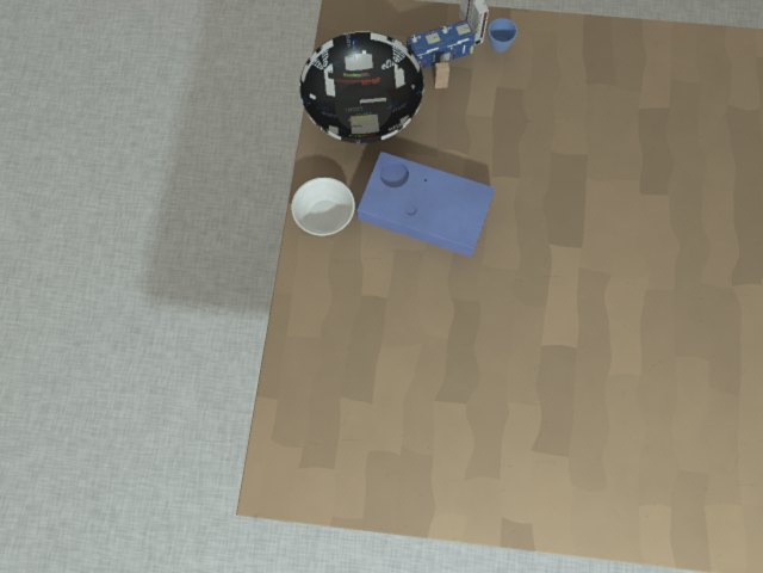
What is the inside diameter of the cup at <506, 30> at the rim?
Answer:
4 cm.
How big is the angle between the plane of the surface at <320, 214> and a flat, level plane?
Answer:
0°.
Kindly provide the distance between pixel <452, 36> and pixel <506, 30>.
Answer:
10 cm.
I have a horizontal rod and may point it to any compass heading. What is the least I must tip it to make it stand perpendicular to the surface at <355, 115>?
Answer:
90°.
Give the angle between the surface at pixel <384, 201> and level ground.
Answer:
0°.
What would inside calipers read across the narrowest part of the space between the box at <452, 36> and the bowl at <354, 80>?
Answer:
2 cm.
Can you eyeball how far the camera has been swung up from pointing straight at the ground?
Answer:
18°.
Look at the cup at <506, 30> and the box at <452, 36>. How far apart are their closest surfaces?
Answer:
3 cm.
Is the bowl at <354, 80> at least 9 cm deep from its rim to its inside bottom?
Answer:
No.
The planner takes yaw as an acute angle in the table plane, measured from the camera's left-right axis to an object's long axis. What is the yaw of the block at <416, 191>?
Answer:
20°.
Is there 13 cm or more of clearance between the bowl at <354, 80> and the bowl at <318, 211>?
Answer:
No.
